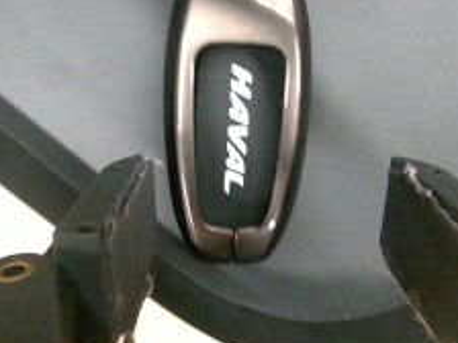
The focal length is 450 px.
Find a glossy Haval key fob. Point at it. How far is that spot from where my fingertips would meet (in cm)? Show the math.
Where the fingertips would meet: at (269, 199), depth ≈ 11.2 cm
Glossy Haval key fob: at (240, 39), depth ≈ 12.1 cm
Ahead = object depth − fingertip depth = 12.1 − 11.2 = 0.9 cm
Right of the fingertips ≈ -0.7 cm
Down from the fingertips ≈ -4.3 cm
Distance = √(ahead² + right² + down²) = √(0.9² + (-0.7)² + (-4.3)²) = 4.4 cm
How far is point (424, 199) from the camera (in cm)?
8.6
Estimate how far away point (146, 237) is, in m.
0.096
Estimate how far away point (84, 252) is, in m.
0.070
